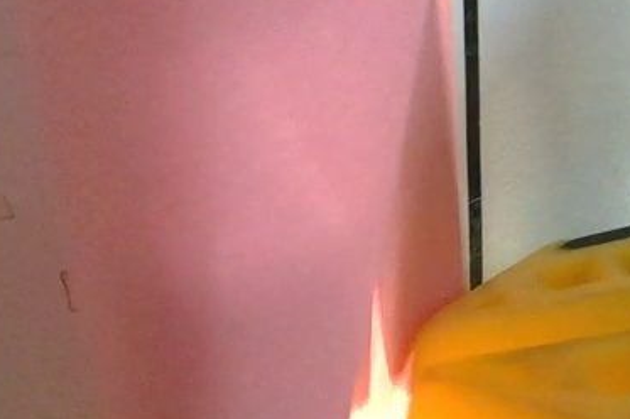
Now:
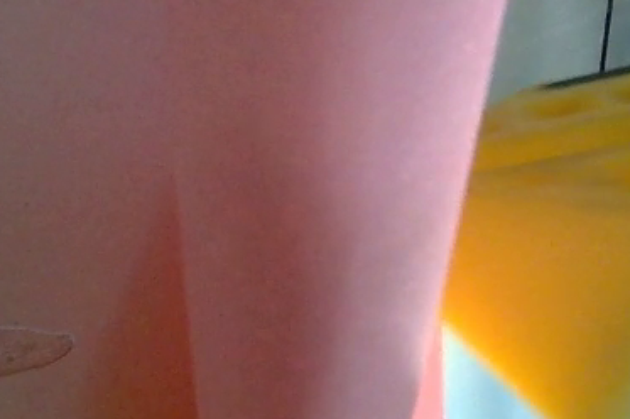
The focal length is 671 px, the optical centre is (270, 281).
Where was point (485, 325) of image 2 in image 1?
moved
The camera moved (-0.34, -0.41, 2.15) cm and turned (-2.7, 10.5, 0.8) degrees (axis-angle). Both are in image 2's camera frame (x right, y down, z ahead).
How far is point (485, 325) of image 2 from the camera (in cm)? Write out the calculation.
In image 1: it moved, so can't triangulate
Estimated depth ≈ 8.5 cm
